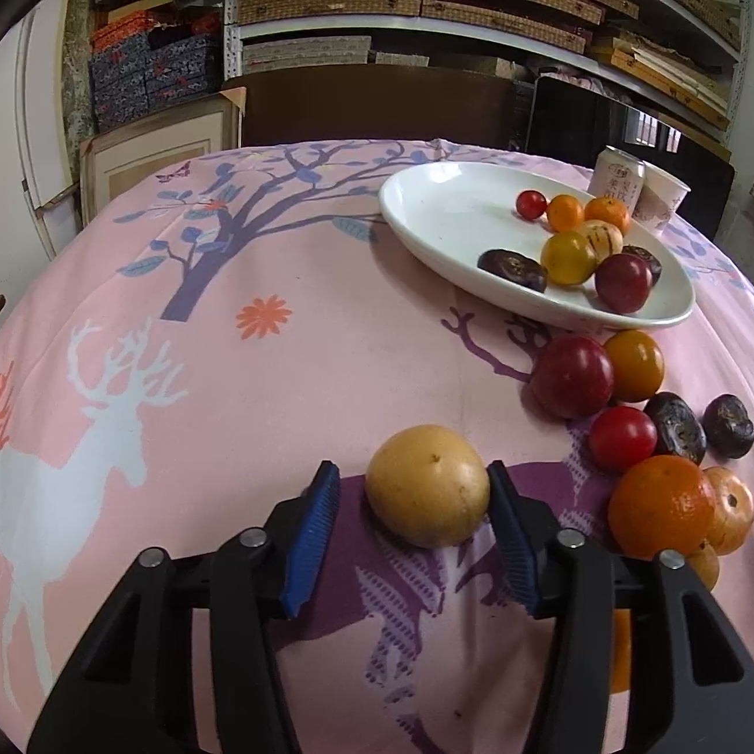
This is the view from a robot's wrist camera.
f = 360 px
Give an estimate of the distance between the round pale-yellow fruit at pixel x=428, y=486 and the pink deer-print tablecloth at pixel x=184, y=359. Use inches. 5.6 inches.
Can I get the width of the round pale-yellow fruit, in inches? 1.6 inches.
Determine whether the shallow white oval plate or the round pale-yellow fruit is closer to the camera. The round pale-yellow fruit.
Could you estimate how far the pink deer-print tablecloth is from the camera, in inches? 6.2 inches.
